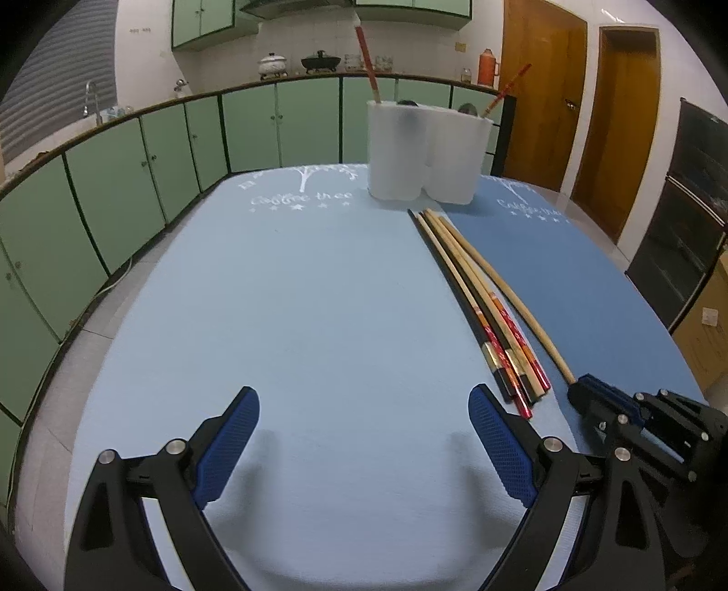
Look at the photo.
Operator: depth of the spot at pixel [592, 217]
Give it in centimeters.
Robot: 179.7 centimeters
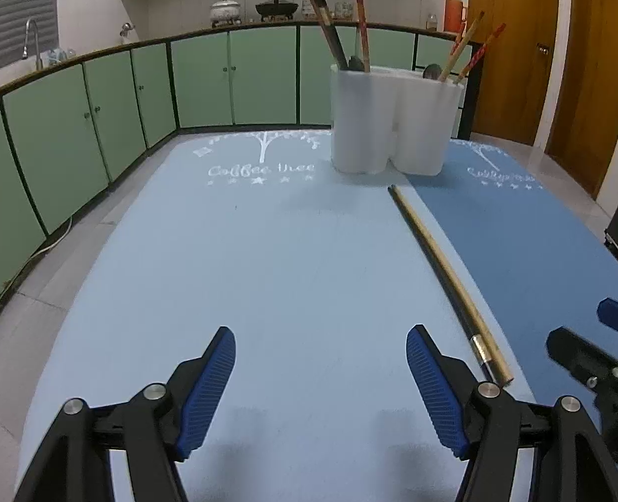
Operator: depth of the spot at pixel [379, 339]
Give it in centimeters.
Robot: 17.9 centimeters
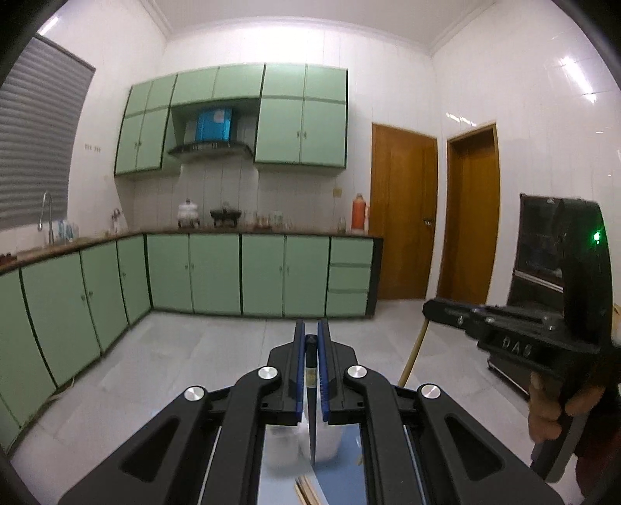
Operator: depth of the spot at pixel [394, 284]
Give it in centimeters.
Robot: 270.1 centimeters
